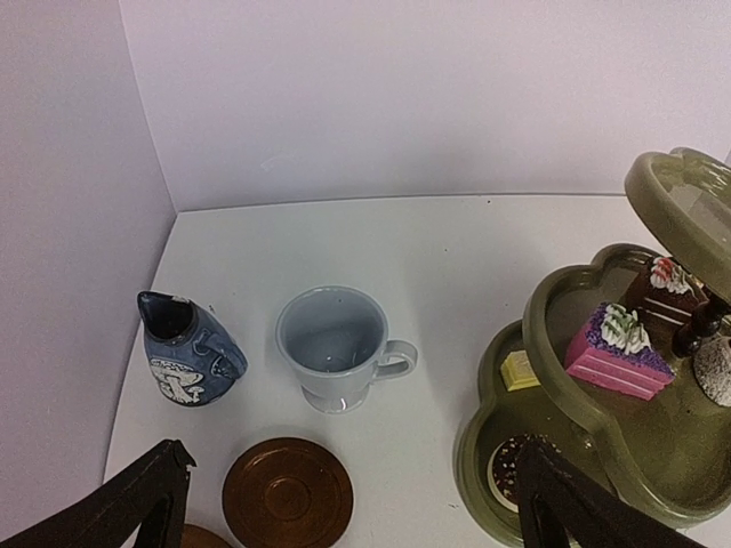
If this photo were flipped horizontally, would the dark blue patterned cup at (189, 352) appear on the right or left side of the gripper? -> right
With x increasing rightward in the image, would sorting the list [the dark blue patterned cup at (189, 352), the pink slice at (619, 348)] by descending x leave it unchanged? -> no
Would you agree or disagree with calling it a mistake to say the pink slice at (619, 348) is right of the gripper from the camera's view? -> disagree
